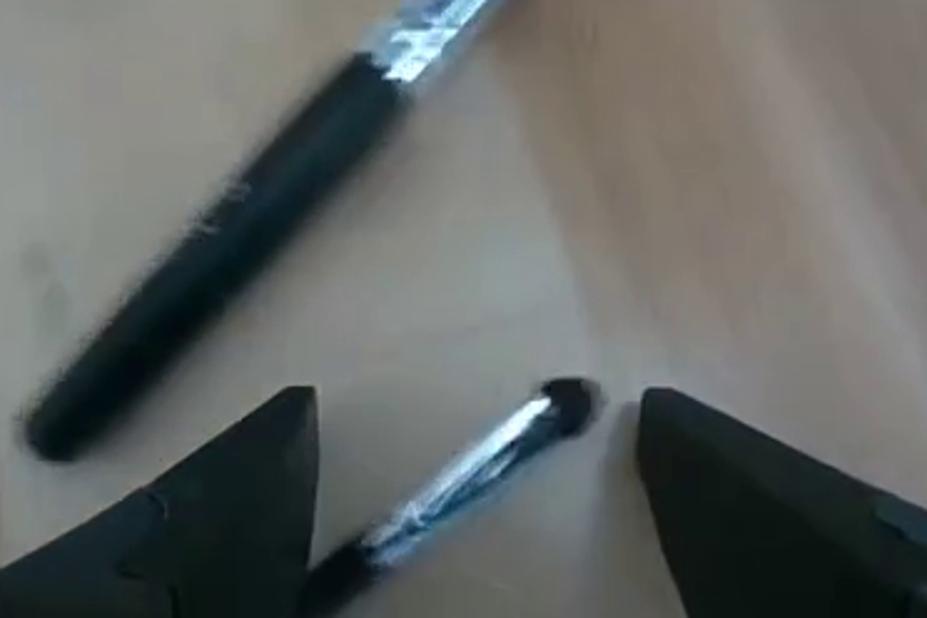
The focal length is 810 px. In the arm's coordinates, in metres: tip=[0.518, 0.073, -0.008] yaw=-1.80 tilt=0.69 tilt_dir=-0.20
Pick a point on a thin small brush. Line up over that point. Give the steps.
Thin small brush: pixel (452, 477)
Spot straight below the gripper: (481, 410)
Error right in the picture ≈ -0.004 m
Error up in the picture ≈ -0.009 m
Picture right, in the arm's axes = (cos(yaw), sin(yaw)) = (cos(-1.80), sin(-1.80)) = (-0.227, -0.974)
Picture up, in the arm's axes = (-sin(yaw), cos(yaw)) = (0.974, -0.227)
Move = error right · picture right + error up · picture up = -0.004 · (-0.227, -0.974) + (-0.009) · (0.974, -0.227) = (-0.008, 0.006) m
Goal = tip + move = (0.518, 0.073) + (-0.008, 0.006) = (0.510, 0.079) m
Length of the move = √((-0.008)² + 0.006²) = 0.010 m
Lined up to begin with (within 0.02 m)? 0.010 < 0.02, so yes
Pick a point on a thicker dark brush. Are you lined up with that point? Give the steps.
Thicker dark brush: pixel (302, 148)
Spot straight below the gripper: (481, 410)
Error right in the picture ≈ -0.024 m
Error up in the picture ≈ 0.033 m
Picture right, in the arm's axes = (cos(yaw), sin(yaw)) = (cos(-1.80), sin(-1.80)) = (-0.227, -0.974)
Picture up, in the arm's axes = (-sin(yaw), cos(yaw)) = (0.974, -0.227)
Move = error right · picture right + error up · picture up = -0.024 · (-0.227, -0.974) + 0.033 · (0.974, -0.227) = (0.038, 0.016) m
Goal = tip + move = (0.518, 0.073) + (0.038, 0.016) = (0.556, 0.089) m
Length of the move = √(0.038² + 0.016²) = 0.041 m
Lined up (within 0.02 m)? 0.041 ≥ 0.02, so no
